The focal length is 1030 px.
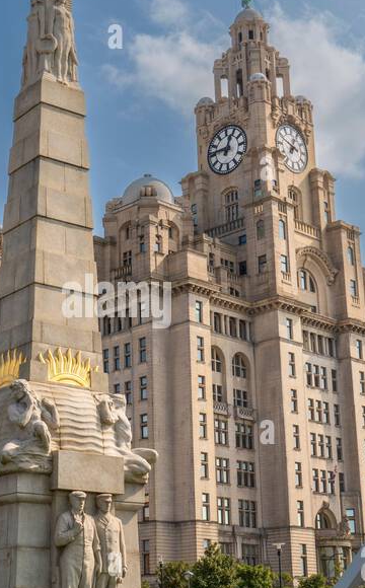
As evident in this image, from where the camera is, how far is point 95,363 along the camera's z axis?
66.2ft

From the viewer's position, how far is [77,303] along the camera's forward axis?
66.8 ft

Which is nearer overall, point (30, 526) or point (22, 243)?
point (30, 526)

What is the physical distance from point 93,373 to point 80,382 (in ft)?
1.57

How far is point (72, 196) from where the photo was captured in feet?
69.9

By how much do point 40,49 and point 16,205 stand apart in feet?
11.9

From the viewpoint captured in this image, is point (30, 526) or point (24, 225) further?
point (24, 225)

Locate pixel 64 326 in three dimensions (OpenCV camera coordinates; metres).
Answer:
(-2.31, 0.64, 20.00)

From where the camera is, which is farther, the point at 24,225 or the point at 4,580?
the point at 24,225

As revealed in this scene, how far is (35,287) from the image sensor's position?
1992 cm

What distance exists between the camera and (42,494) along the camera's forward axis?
17.5m

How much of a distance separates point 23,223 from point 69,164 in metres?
1.63

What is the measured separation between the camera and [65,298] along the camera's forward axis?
20183 mm

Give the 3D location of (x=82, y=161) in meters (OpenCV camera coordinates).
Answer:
(-2.12, -2.78, 21.79)

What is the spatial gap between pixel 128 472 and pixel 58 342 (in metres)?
2.86

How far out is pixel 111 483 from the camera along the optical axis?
1819 centimetres

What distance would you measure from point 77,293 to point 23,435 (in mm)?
3745

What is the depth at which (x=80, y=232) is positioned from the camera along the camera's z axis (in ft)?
68.9

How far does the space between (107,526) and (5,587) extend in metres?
2.06

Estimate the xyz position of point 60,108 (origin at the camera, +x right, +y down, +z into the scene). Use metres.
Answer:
(-2.60, -3.92, 21.95)

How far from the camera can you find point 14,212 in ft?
70.9
